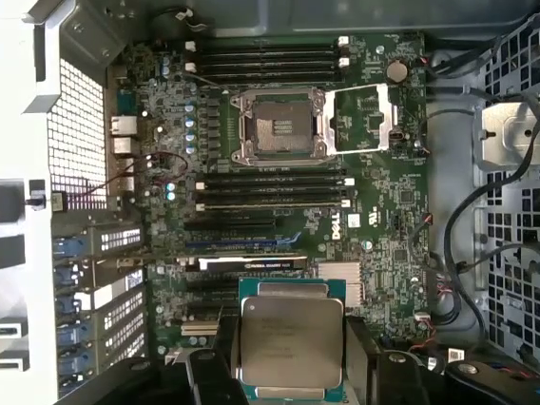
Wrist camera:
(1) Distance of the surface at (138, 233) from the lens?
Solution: That's 36.1 centimetres.
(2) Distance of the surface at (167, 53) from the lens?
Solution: That's 37.8 centimetres.
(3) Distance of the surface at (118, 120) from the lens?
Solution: That's 34.7 centimetres.
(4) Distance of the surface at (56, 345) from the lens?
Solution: That's 22.7 centimetres.
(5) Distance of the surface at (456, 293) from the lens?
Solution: That's 36.7 centimetres.
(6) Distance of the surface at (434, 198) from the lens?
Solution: That's 39.3 centimetres.
